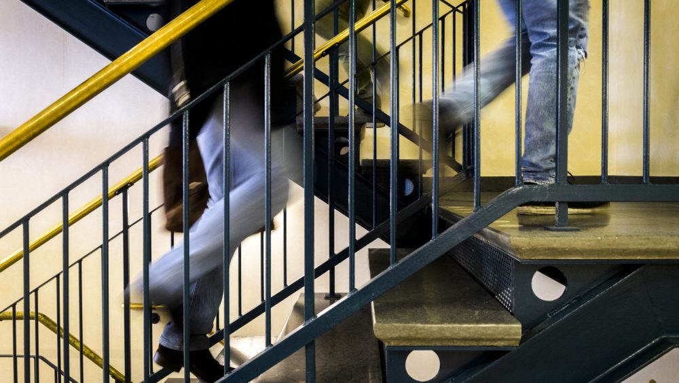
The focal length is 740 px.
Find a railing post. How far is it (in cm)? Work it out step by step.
Pixel: (228, 213)
Edges: (225, 374), (228, 83)
Span in pixels = sqrt((228 - 225)^2 + (374 - 83)^2) = 291 px
Actual span: about 74.6 cm
Distance = focal length * actual span / span in pixels = 740 * 74.6 / 291 = 189.7 cm
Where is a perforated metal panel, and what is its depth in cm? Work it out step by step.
Pixel: (488, 268)
Edges: (464, 241), (513, 312)
Span in pixels = sqrt((513 - 464)^2 + (312 - 241)^2) = 86 px
Actual span: about 24.3 cm
Distance = focal length * actual span / span in pixels = 740 * 24.3 / 86 = 209.1 cm
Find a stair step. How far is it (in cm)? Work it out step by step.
Pixel: (439, 309)
Edges: (370, 273), (521, 330)
Span in pixels = sqrt((521 - 370)^2 + (330 - 273)^2) = 161 px
Actual span: about 40.4 cm
Distance = focal length * actual span / span in pixels = 740 * 40.4 / 161 = 185.7 cm
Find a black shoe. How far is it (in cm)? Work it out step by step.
Pixel: (553, 205)
Edges: (519, 206), (610, 205)
Span in pixels = sqrt((610 - 519)^2 + (206 - 205)^2) = 91 px
Actual span: about 26.7 cm
Distance = focal length * actual span / span in pixels = 740 * 26.7 / 91 = 217.1 cm
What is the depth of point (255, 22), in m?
2.141
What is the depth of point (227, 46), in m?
2.130
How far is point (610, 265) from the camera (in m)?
1.835
